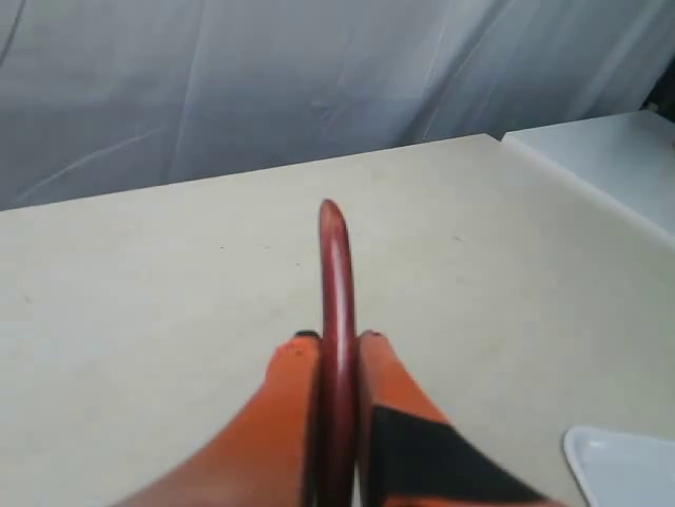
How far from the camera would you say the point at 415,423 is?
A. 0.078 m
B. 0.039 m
A
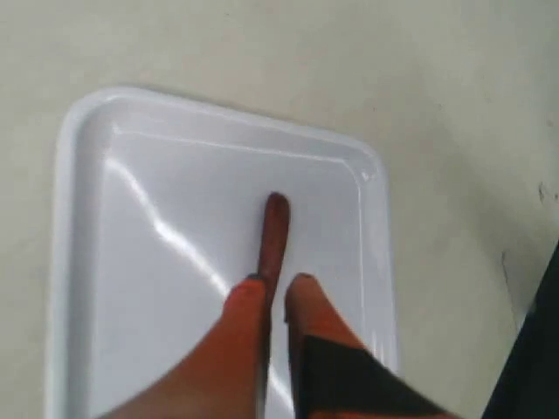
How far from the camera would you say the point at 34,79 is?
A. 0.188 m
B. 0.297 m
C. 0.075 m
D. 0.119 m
A
